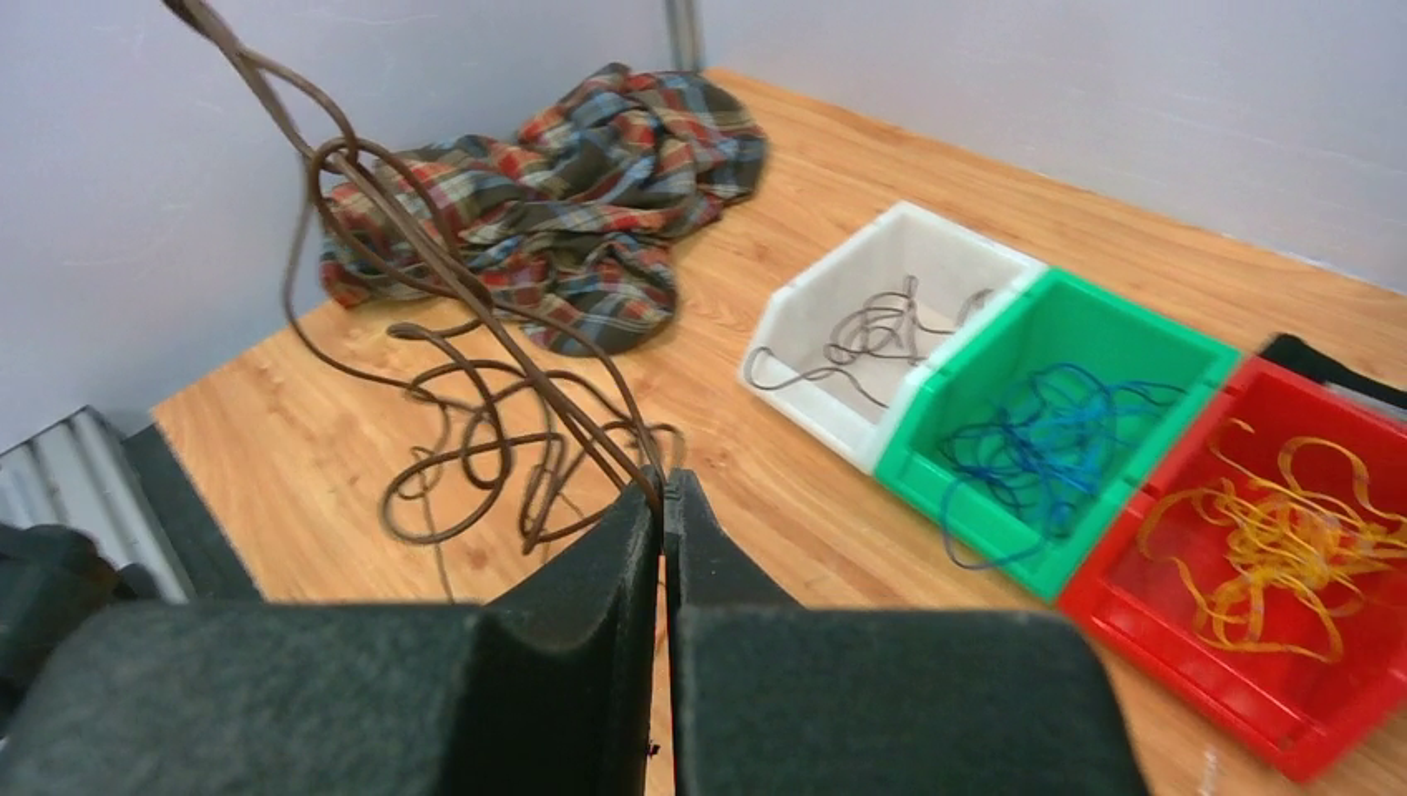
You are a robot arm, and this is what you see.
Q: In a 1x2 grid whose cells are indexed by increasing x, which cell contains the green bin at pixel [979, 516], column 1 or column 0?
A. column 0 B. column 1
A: B.
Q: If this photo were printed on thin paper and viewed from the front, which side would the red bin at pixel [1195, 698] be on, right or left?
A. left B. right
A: B.
